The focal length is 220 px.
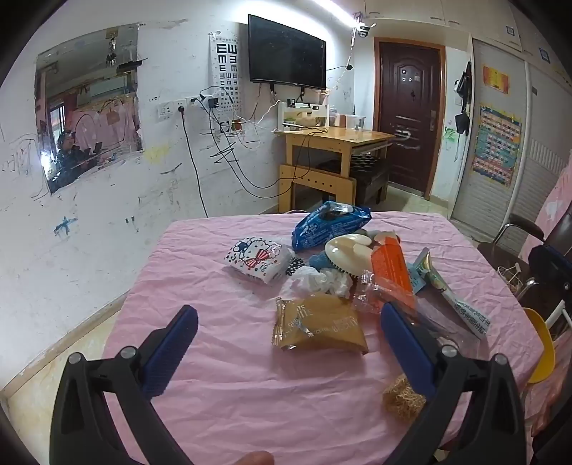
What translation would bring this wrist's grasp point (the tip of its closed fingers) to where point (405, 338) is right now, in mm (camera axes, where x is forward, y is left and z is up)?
(-52, -51, -6)

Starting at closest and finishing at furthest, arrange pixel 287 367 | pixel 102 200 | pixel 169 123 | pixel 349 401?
1. pixel 349 401
2. pixel 287 367
3. pixel 102 200
4. pixel 169 123

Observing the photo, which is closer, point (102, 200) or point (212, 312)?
point (212, 312)

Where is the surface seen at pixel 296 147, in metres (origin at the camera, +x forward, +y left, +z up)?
(1.614, -0.071, 0.758)

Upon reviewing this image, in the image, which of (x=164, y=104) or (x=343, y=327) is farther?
(x=164, y=104)

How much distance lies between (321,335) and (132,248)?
126.6cm

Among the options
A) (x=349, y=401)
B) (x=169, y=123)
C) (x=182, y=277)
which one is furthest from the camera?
(x=169, y=123)

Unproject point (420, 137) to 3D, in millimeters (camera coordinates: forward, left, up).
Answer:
(2059, -1609, 1290)

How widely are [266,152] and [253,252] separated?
1480 millimetres

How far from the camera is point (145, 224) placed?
1062mm

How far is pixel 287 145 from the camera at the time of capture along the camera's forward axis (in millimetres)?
1591

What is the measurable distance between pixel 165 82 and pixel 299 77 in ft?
3.572

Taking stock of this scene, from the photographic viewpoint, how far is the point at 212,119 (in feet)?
3.676

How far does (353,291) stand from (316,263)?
0.176 ft

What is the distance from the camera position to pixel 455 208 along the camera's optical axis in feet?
5.618

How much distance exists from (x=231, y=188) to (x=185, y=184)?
0.356 m

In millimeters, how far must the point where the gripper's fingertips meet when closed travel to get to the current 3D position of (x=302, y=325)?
62

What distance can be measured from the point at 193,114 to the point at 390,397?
1.386 metres

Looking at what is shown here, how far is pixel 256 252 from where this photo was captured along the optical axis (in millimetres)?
273

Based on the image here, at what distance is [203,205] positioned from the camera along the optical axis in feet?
4.376

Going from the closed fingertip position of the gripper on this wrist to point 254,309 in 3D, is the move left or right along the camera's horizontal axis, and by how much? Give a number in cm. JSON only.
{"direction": "left", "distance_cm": 3.5}

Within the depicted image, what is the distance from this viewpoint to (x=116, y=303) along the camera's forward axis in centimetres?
103.1

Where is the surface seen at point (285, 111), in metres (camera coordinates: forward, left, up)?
(1.476, 0.016, 1.025)

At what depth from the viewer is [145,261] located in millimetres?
1132

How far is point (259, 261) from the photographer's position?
0.263 metres

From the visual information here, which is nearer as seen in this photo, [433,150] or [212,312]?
[212,312]

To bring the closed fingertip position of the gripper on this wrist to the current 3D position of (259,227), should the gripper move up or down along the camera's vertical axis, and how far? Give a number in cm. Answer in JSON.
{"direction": "up", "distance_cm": 6.2}
